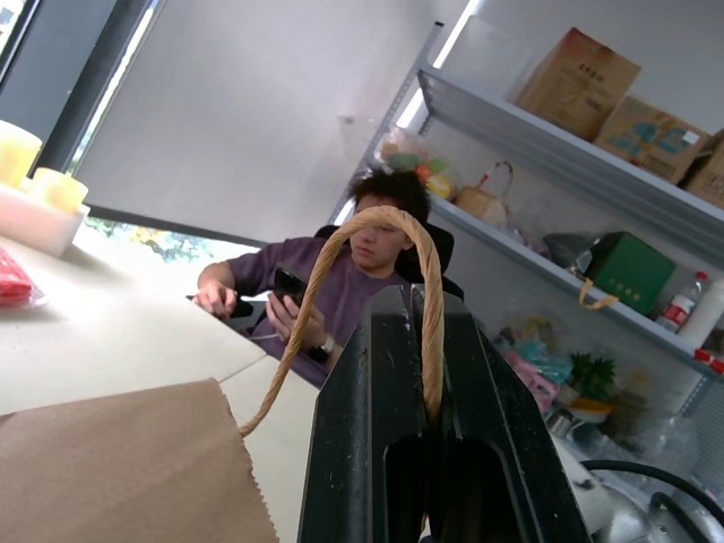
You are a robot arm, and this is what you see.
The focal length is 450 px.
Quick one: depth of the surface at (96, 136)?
around 89.3 centimetres

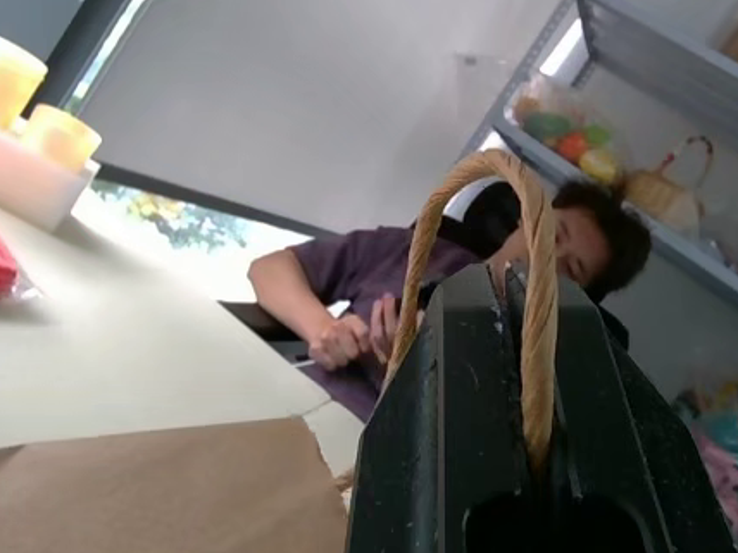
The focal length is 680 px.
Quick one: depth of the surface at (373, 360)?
around 100.5 centimetres

